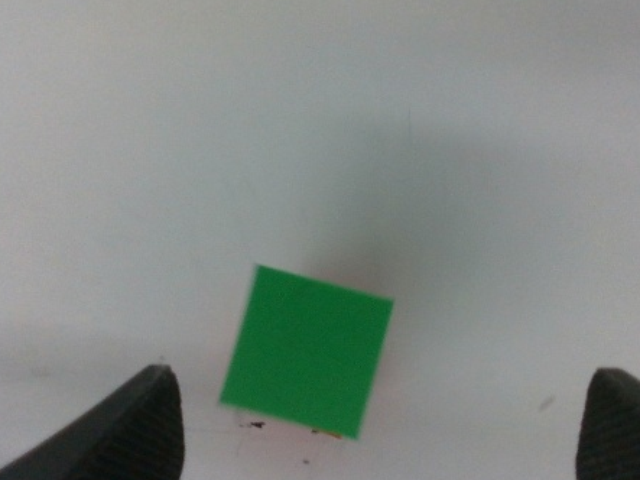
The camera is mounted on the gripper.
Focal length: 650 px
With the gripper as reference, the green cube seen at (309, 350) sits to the left.
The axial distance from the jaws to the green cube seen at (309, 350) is 0.077 meters.
